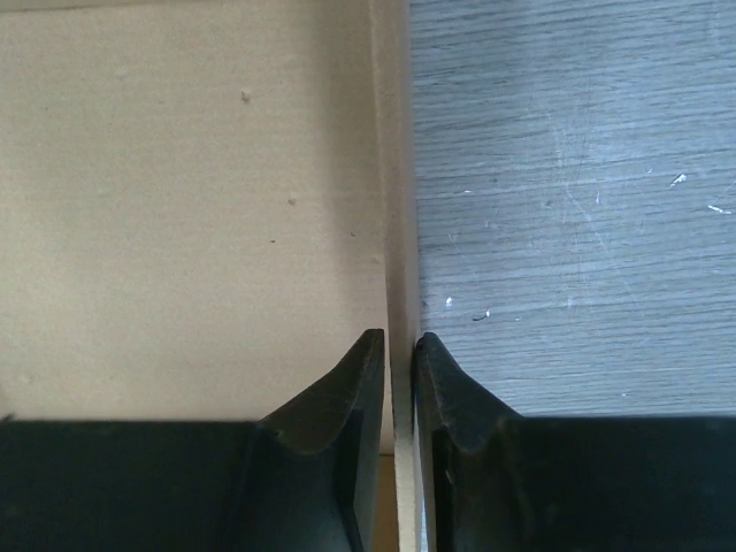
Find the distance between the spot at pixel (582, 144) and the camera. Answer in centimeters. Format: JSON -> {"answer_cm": 15.4}
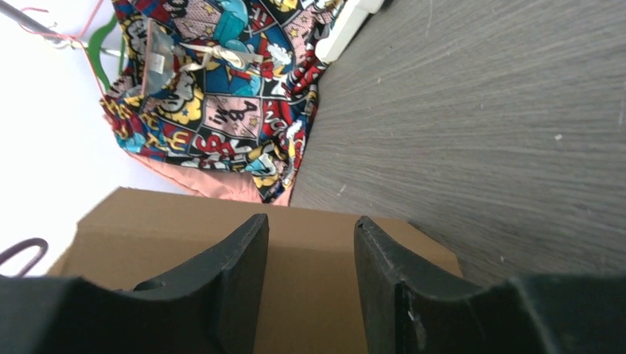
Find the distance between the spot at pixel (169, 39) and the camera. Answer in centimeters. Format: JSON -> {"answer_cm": 64.5}
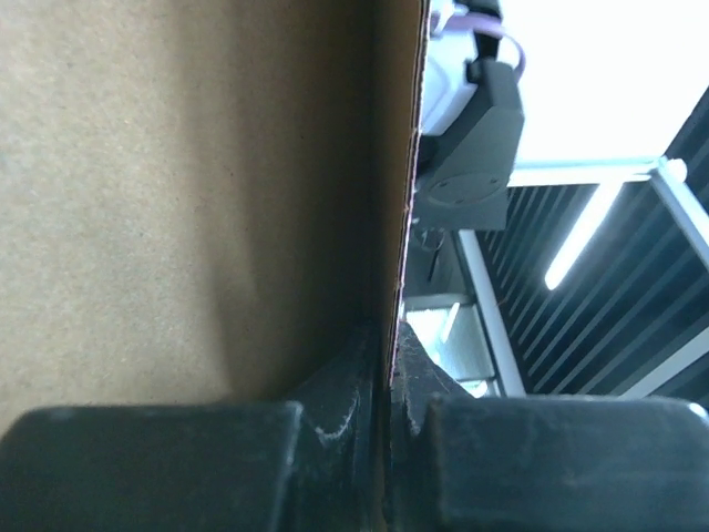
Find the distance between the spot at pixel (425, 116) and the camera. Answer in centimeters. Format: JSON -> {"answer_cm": 26.2}
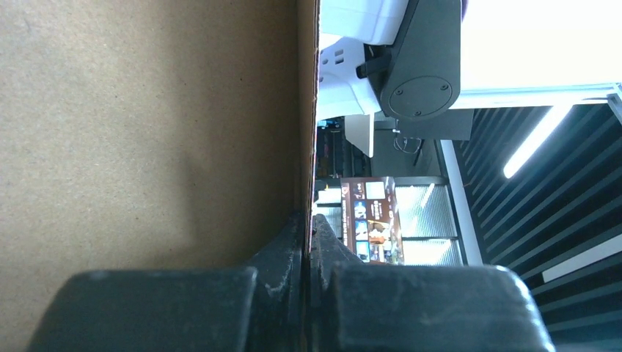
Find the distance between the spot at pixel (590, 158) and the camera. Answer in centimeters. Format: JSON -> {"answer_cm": 227.5}
